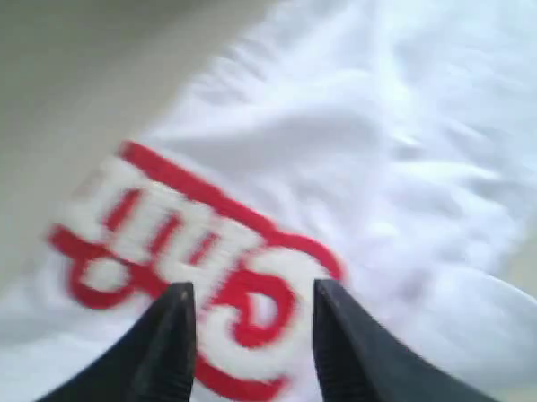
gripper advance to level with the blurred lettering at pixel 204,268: 116 millimetres
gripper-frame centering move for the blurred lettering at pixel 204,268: 26 millimetres left; 53 millimetres down
